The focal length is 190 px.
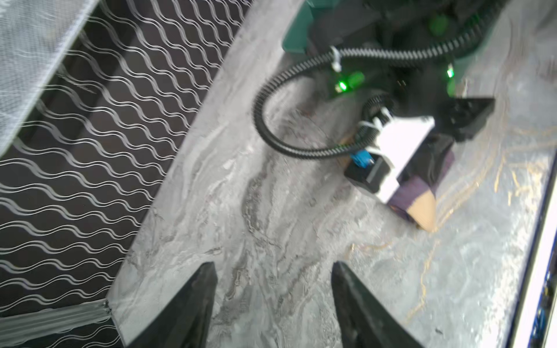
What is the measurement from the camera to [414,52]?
0.548ft

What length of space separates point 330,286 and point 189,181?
0.42 metres

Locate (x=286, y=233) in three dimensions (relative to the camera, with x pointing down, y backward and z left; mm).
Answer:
(117, -353, -23)

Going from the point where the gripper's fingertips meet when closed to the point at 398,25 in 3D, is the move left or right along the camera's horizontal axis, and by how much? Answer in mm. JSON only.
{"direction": "right", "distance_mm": 102}

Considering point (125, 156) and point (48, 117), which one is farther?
point (125, 156)

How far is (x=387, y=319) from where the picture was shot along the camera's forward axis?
6.1 centimetres

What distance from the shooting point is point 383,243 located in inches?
10.96

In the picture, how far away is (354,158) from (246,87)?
0.43 metres

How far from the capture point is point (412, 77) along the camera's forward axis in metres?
0.18

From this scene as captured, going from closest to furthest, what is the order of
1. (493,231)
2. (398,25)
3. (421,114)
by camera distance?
1. (398,25)
2. (421,114)
3. (493,231)

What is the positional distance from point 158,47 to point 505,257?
76.4cm

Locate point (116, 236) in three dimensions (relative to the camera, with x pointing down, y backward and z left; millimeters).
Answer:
(197, -566, 455)

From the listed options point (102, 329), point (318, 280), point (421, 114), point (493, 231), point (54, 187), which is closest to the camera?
point (421, 114)

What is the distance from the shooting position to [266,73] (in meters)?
0.52

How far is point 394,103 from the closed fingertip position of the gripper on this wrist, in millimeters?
203

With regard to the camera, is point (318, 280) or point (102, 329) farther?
point (102, 329)

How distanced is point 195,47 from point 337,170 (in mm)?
556

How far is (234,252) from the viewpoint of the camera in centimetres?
39.5

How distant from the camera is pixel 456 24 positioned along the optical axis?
157mm

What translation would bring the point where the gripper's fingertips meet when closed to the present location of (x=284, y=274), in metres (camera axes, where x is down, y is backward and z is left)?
(0.125, -0.239, -0.018)

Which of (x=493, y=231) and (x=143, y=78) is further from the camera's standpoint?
(x=143, y=78)

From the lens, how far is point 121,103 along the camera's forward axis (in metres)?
0.50

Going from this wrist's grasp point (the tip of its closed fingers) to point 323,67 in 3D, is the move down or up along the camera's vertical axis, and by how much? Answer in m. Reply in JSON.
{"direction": "up", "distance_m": 0.128}

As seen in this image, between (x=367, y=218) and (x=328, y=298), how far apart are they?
0.13m

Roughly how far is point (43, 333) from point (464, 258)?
85.6 cm

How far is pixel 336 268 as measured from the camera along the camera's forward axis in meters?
0.10

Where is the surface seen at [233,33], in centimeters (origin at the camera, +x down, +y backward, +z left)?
(-42.4, -68.0, 14.1)
